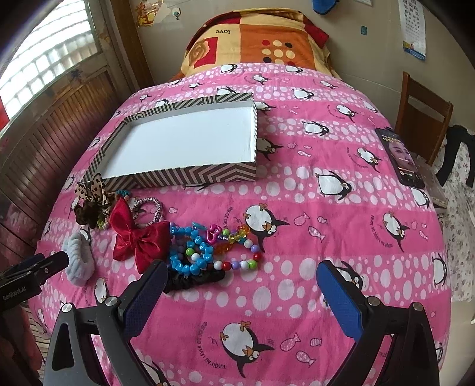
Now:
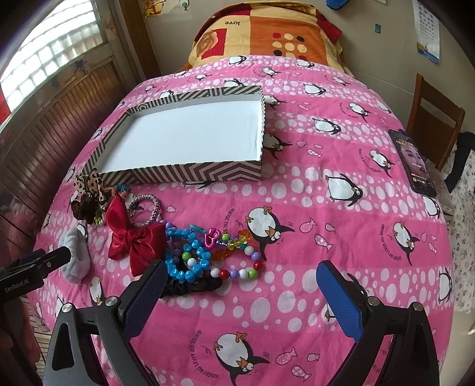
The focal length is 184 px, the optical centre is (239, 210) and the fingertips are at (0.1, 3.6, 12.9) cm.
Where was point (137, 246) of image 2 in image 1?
[142, 245]
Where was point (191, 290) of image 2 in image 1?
[195, 283]
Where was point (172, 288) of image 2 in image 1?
[178, 282]
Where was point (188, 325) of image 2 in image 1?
[194, 317]
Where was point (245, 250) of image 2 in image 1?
[245, 243]
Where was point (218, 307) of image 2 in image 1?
[222, 298]
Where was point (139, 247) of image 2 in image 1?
[144, 246]
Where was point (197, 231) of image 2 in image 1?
[199, 228]
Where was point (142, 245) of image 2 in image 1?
[147, 243]
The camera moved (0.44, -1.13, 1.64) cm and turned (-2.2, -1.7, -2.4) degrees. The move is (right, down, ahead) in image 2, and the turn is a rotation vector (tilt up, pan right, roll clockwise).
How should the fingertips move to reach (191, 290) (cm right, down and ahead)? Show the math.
Match in image 1: (195, 283)
Lens distortion: too large to triangulate
Depth: about 16.3 cm
Right of the camera: about -4.7 cm
Down from the camera: about 7.8 cm
From the fingertips = (right, down, depth) - fingertips = (-4.7, 7.8, 16.3) - (0.1, 3.6, 12.9) = (-4.8, 4.2, 3.4) cm
Between the fingers? no
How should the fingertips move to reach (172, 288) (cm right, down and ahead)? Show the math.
Match in image 1: (178, 282)
Lens distortion: too large to triangulate
Depth: about 16.1 cm
Right of the camera: about -6.5 cm
Down from the camera: about 7.7 cm
From the fingertips = (right, down, depth) - fingertips = (-6.5, 7.7, 16.1) - (0.1, 3.6, 12.9) = (-6.6, 4.1, 3.2) cm
Between the fingers? no
